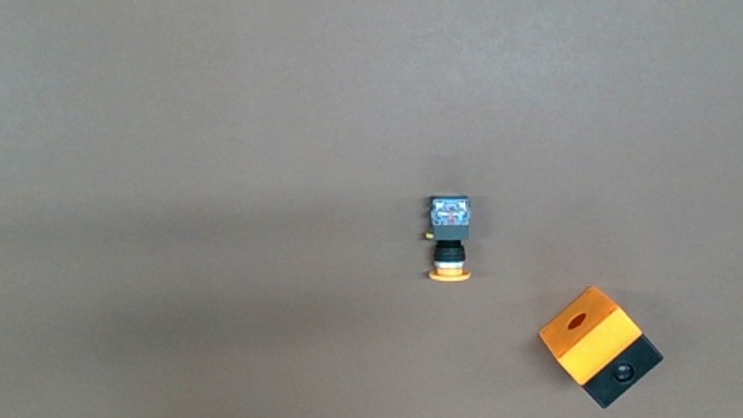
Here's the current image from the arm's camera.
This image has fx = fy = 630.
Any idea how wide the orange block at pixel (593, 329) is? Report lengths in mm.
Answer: 69 millimetres
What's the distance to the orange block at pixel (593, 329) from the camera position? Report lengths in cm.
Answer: 54.8 centimetres
